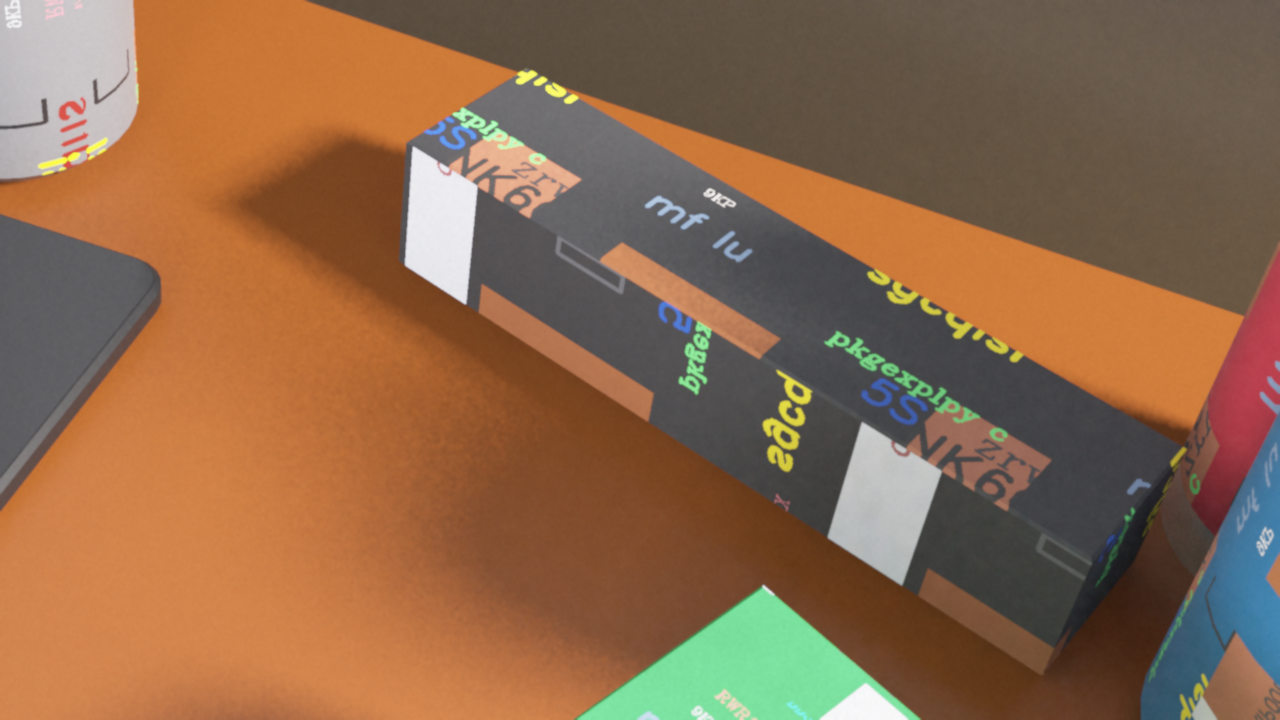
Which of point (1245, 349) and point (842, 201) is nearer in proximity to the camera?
point (1245, 349)

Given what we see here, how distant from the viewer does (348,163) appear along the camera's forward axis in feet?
1.781

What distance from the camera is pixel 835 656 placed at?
13.29 inches

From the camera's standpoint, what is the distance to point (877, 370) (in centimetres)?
45.0

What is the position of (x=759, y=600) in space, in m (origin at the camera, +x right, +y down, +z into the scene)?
(0.021, 0.042, 0.344)

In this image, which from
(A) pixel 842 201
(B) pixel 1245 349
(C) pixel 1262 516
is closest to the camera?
(C) pixel 1262 516

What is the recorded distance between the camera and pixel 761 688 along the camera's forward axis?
0.331 m

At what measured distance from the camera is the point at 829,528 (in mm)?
463

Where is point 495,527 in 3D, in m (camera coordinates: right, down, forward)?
(-0.033, 0.039, 0.455)

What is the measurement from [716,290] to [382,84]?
15.6 centimetres

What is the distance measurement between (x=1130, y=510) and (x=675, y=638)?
0.339 ft

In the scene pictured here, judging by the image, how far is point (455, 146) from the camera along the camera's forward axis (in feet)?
1.604

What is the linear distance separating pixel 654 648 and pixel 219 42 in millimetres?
245

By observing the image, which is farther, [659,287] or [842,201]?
[842,201]

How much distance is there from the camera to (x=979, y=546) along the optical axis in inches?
17.11

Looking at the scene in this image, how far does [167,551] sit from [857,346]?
16.3 cm

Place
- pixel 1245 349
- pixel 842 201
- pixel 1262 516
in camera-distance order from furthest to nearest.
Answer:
pixel 842 201 > pixel 1245 349 > pixel 1262 516

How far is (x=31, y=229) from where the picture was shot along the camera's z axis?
19.47 inches

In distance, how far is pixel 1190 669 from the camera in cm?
40.5

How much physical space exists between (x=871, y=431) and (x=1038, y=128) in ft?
0.919

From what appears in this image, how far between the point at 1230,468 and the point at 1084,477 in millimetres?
42

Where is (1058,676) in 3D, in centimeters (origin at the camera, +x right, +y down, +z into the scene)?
(9.5, 7.1, 44.5)

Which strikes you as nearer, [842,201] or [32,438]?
[32,438]
